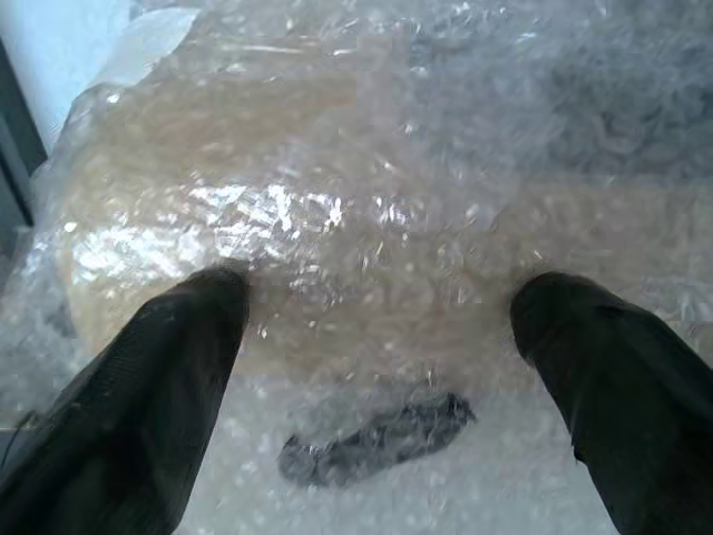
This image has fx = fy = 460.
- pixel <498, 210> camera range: 3.7 inches
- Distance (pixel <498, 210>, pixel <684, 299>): 1.8 inches
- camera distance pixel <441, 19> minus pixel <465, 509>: -1.7 inches
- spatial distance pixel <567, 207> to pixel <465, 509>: 3.8 inches
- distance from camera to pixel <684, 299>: 3.9 inches
